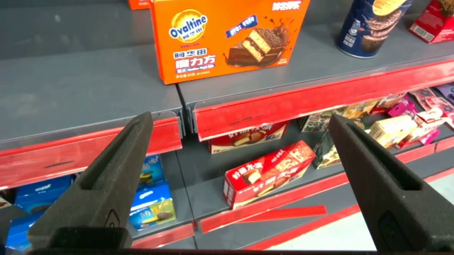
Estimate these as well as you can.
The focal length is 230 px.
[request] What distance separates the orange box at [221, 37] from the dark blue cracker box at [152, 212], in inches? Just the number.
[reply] 15.8
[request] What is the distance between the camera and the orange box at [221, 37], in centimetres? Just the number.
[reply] 25.2
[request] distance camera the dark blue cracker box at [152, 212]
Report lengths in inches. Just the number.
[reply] 19.4
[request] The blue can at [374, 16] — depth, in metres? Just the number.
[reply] 0.298
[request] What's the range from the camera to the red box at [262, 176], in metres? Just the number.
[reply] 0.537
